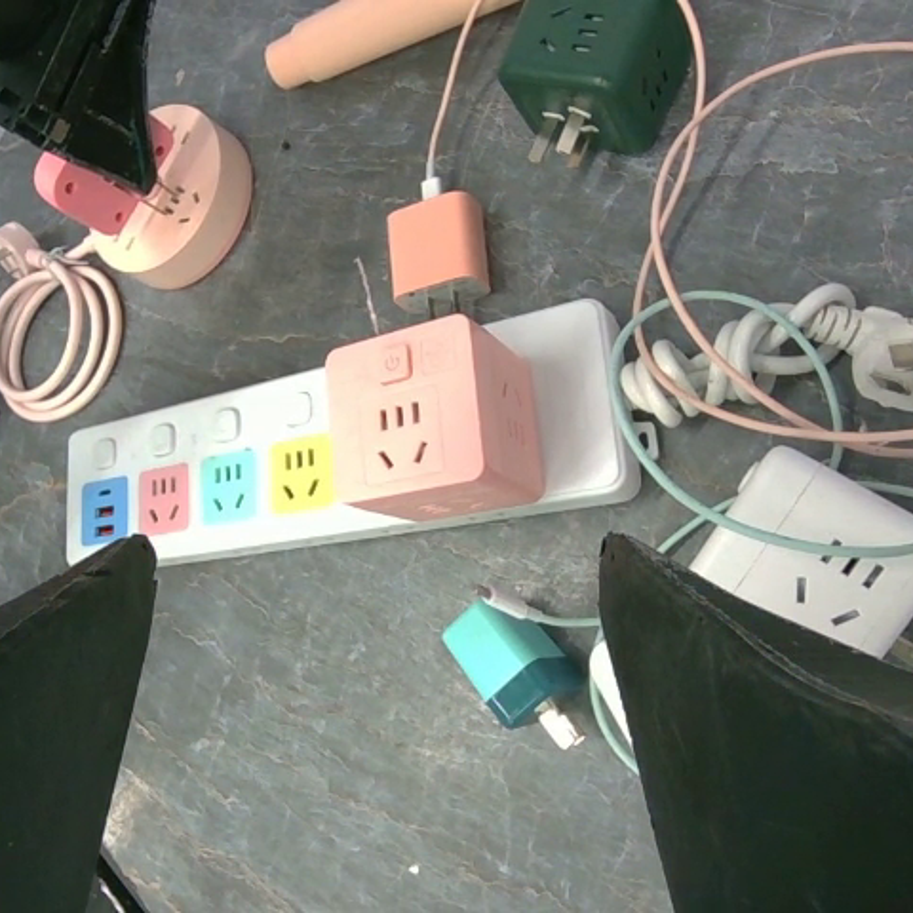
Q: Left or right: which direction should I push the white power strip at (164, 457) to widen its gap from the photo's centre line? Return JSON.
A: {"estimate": "left"}
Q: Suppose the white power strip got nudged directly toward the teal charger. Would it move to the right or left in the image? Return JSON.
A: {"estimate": "right"}
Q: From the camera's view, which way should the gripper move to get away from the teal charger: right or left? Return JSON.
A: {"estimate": "left"}
